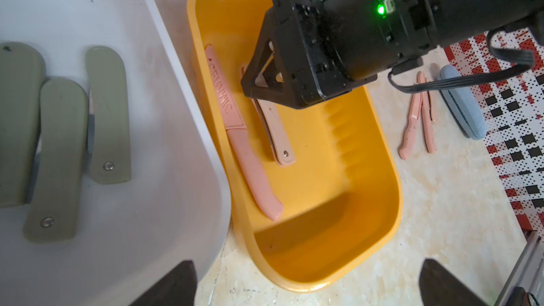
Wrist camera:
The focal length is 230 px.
**Question:** Now determine: the tabletop at column 438, row 222 or the green knives at column 58, row 158, which is farther from the camera?
**Answer:** tabletop

**Question:** Quick one: the blue-grey case at column 463, row 104 or the long pink knife at column 245, row 154, which is farther out from the camera?
**Answer:** blue-grey case

**Question:** How far does the green knives at column 58, row 158 extend at its longest, in centimeters? Number only.
**Answer:** 9.9

